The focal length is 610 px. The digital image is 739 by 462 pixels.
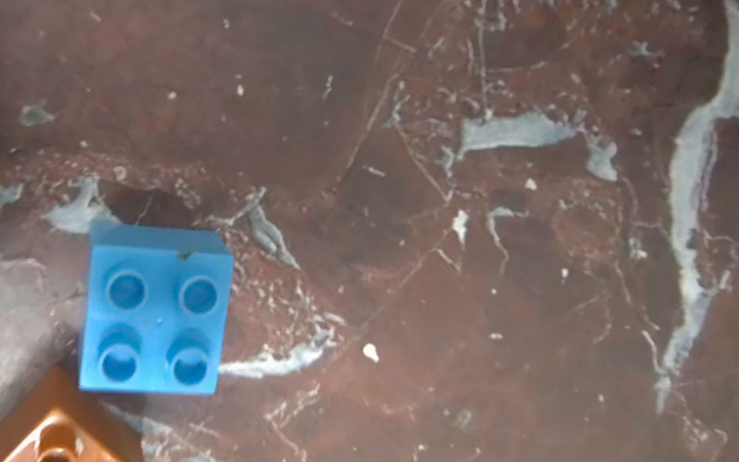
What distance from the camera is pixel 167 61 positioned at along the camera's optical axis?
0.443 ft

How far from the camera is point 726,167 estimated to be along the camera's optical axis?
217 millimetres

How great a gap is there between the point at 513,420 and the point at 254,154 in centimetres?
11.3

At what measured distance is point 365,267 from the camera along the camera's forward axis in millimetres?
173

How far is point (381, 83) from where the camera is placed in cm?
16.1

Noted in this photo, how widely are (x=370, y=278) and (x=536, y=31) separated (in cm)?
7.3

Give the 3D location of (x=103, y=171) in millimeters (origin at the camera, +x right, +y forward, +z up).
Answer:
(-63, 134, 13)

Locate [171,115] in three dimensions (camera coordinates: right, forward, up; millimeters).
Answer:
(-47, 139, 26)

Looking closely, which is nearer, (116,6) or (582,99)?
(116,6)

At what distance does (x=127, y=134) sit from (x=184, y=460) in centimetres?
8.6

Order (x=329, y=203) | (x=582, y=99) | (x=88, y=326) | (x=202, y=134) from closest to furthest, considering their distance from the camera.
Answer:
(x=88, y=326)
(x=202, y=134)
(x=329, y=203)
(x=582, y=99)

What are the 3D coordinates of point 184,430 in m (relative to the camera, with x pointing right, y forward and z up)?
(-0.050, 0.161, -0.051)

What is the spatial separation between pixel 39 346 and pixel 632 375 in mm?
177

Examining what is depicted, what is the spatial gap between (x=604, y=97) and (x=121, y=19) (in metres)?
0.131

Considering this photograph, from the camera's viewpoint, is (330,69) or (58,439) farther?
(330,69)

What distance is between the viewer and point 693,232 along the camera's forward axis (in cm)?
21.8

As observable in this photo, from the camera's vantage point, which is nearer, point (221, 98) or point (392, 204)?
point (221, 98)

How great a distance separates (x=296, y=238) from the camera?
0.531 ft

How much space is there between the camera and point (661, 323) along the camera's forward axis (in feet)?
0.730

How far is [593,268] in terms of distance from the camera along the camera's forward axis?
0.206m

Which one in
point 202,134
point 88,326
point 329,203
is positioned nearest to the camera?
point 88,326

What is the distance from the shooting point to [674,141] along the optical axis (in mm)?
206

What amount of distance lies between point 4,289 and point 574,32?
0.159 m
